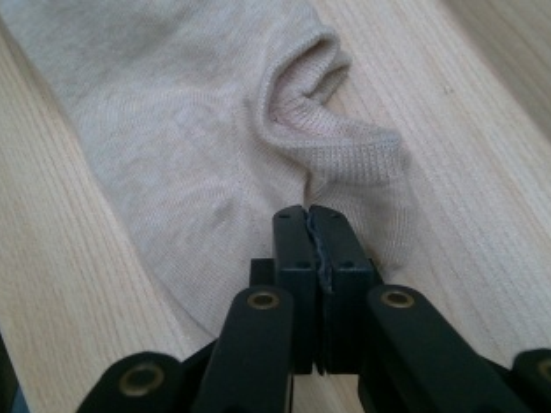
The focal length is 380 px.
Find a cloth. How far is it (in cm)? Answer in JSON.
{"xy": [192, 83], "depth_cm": 12.8}
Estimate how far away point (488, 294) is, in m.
0.109
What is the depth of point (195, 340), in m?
0.112
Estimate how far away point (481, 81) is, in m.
0.121
